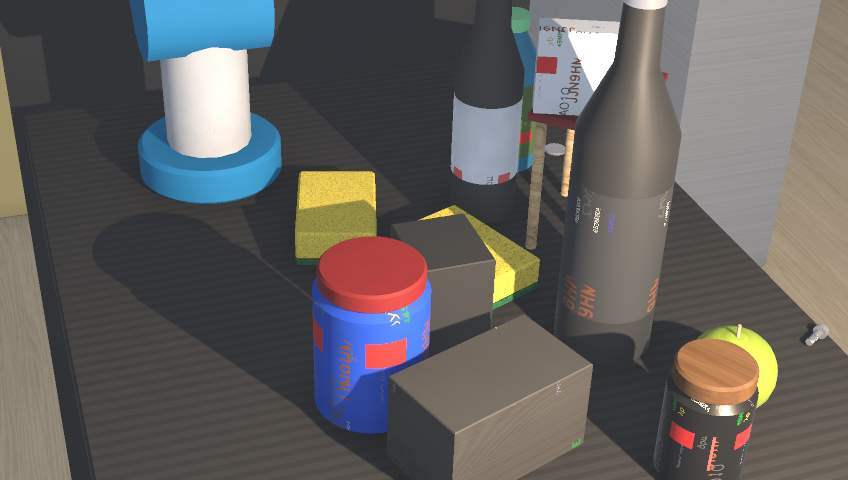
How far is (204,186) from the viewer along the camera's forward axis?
1.160m

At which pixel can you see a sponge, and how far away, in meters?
[332,211], 1.109 meters

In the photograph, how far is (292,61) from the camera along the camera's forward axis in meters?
1.460

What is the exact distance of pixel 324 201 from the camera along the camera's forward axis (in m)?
1.123

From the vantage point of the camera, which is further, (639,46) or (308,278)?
(308,278)

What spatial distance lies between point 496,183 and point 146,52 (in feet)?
1.065

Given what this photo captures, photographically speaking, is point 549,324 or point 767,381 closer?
point 767,381

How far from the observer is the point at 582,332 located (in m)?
0.985

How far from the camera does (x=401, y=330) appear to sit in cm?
87.0

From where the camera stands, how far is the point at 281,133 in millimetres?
1292

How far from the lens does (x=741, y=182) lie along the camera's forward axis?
2261 mm

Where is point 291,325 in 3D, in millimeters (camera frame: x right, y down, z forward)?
(-106, 68, 1026)

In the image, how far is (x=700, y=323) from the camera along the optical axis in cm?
104.3

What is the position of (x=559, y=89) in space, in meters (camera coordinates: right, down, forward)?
(0.109, -0.121, 1.034)

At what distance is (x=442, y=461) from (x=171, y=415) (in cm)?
21.6

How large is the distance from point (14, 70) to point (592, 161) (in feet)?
2.363

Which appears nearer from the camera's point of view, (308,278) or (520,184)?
(308,278)

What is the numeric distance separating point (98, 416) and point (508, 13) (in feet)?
1.517
